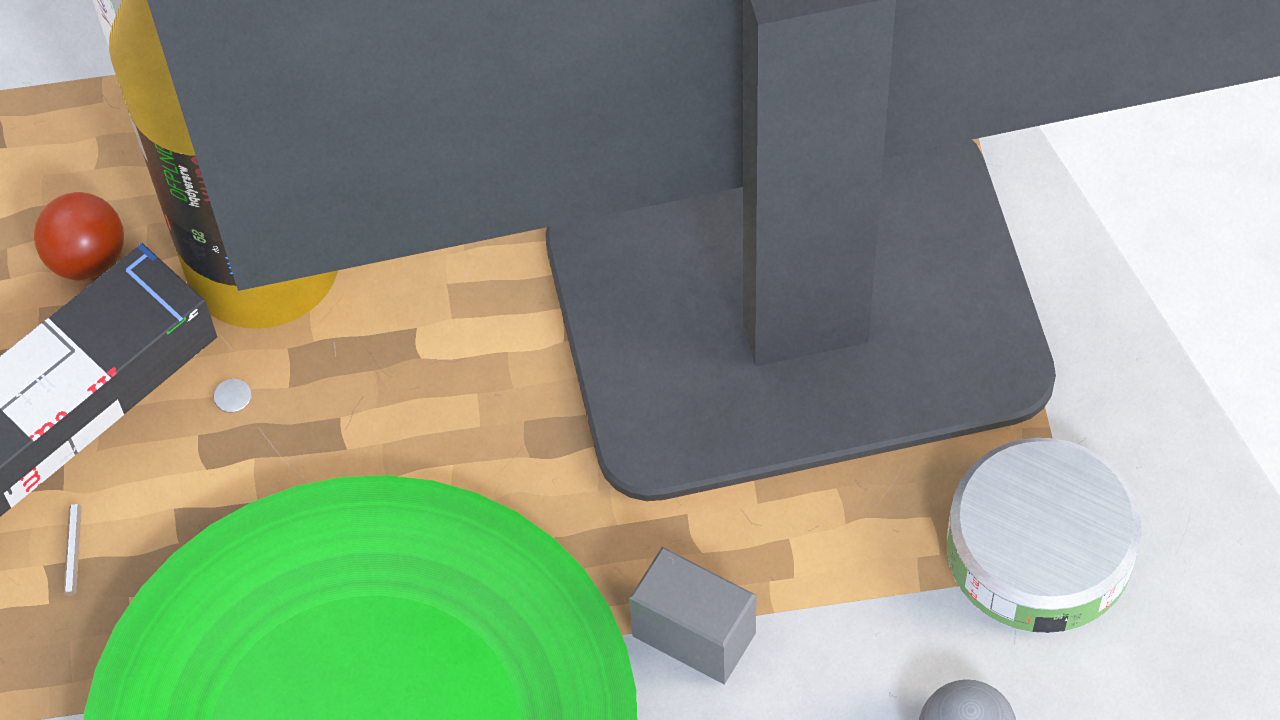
Measured from the camera, the coin at (x=232, y=395) is 1.30 m away.
From the lens, the monitor at (x=679, y=117) is about 1.15 m away.
The Euclidean distance from the monitor at (x=679, y=117) to the coin at (x=232, y=395) measures 0.29 m.
Comparing how far the point at (x=1131, y=115) and the block at (x=693, y=615) are from the camera, the farther is the point at (x=1131, y=115).
